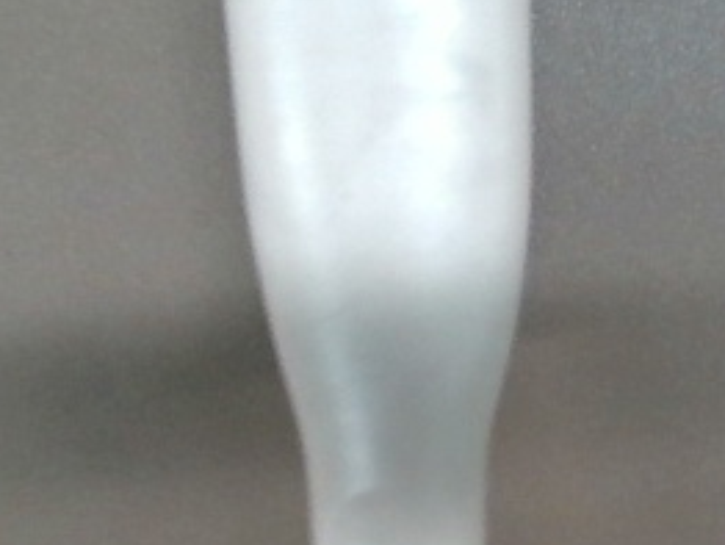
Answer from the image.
Q: depth from camera for the spot at (676, 402)
Use millimeters. Return JSON.
A: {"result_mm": 182}
Q: Report the depth value at the spot at (178, 391). Use millimeters. Return JSON.
A: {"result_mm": 196}
Q: So how far is the spot at (45, 156) from the spot at (676, 402) (millimeters)? Return JSON.
A: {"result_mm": 117}
Q: The spot at (646, 247) is less than 300 millimetres from camera, true? Return JSON.
A: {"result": true}
Q: From where this photo was taken, how far away is the spot at (45, 156) (millimeters)? Return JSON.
A: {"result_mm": 193}
Q: dist the spot at (568, 275) to the spot at (178, 391) (millimeters)? Return JSON.
A: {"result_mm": 72}
